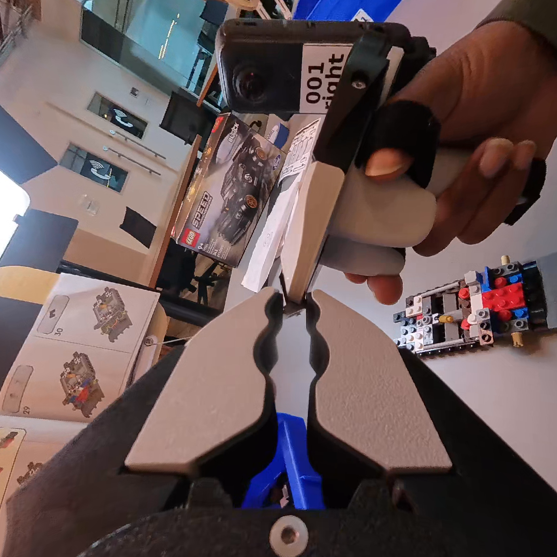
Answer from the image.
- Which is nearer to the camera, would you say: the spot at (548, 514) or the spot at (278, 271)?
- the spot at (548, 514)
